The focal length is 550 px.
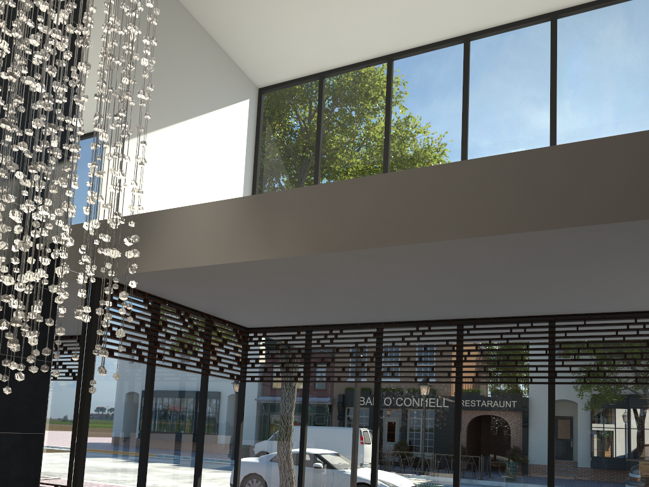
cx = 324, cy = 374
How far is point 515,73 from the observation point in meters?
5.65

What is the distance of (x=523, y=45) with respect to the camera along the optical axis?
18.5ft

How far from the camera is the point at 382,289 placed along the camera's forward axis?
456cm

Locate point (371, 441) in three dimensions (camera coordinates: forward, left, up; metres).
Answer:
(5.86, -0.51, -0.71)

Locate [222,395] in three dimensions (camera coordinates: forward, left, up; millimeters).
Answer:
(6308, 1181, -237)

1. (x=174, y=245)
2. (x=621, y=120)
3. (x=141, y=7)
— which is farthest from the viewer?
(x=621, y=120)

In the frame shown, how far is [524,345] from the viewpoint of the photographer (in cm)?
531

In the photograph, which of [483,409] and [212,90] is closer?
[483,409]

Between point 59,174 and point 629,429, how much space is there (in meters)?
5.27

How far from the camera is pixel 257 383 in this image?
6.55 meters

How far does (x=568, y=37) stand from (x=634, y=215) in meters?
3.66

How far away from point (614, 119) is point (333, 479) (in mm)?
4525

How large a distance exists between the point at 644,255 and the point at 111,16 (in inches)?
138

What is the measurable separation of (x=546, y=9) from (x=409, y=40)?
139 cm

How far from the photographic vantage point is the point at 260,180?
6.87m

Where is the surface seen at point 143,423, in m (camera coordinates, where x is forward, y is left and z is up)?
(5.15, 1.71, -0.46)

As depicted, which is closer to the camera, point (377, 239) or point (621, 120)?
point (377, 239)

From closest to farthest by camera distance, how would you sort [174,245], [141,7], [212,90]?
[141,7], [174,245], [212,90]

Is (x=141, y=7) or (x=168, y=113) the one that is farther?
(x=168, y=113)

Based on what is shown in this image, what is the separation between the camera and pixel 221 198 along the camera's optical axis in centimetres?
630

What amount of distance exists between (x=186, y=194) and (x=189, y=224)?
171 centimetres

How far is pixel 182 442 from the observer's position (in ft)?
18.6

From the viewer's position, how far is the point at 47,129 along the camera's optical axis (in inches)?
98.3
